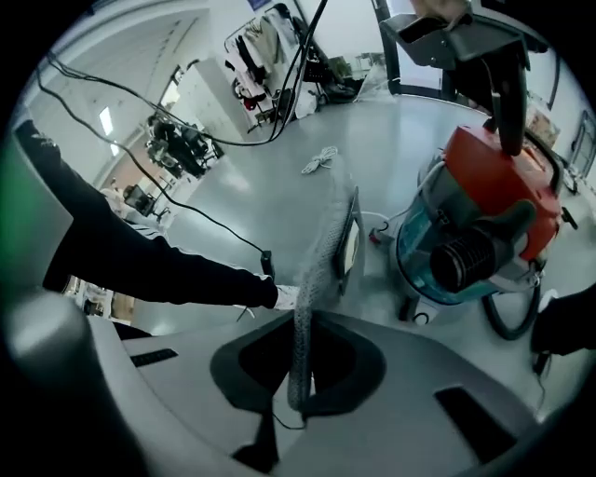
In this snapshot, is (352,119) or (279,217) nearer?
(279,217)

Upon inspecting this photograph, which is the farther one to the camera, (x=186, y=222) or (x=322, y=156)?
(x=186, y=222)

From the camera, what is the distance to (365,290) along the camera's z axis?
1.458 ft

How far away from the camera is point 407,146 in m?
0.671

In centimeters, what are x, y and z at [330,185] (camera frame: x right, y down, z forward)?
(15.0, -29.2, 72.1)

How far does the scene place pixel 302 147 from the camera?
1013 mm

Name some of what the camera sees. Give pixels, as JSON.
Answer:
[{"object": "vacuum cleaner", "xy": [494, 185]}, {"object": "translucent teal drum", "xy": [424, 247]}]

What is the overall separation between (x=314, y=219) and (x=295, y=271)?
25.7cm

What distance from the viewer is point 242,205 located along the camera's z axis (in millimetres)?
915

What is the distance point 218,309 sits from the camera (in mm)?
607

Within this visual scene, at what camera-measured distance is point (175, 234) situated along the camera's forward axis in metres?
1.173

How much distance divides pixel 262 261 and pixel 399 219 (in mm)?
552

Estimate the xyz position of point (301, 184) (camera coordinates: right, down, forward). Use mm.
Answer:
(-6, -327, 799)

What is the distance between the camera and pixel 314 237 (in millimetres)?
618

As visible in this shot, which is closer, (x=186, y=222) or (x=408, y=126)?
(x=408, y=126)

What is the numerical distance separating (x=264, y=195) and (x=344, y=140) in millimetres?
702

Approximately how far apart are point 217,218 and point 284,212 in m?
0.592

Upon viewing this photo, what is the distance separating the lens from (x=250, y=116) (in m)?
1.950
